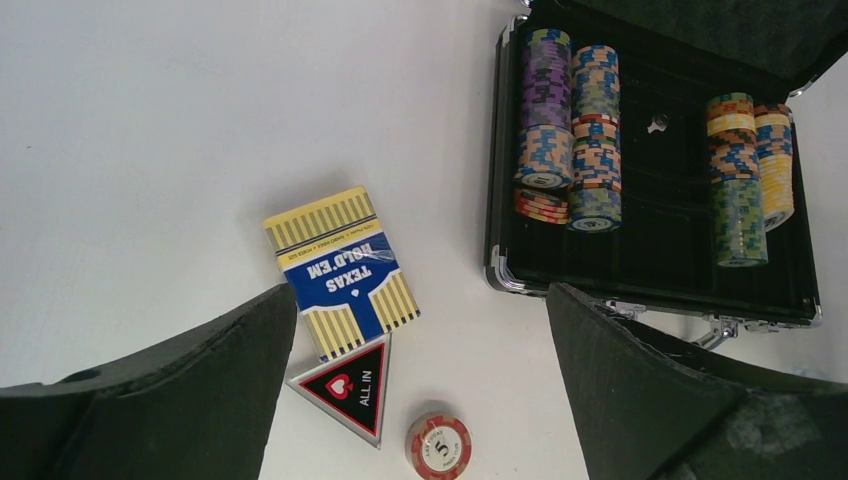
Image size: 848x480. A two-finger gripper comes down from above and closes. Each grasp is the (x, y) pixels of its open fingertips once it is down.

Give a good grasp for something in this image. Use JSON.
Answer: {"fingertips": [[274, 300], [400, 247]]}

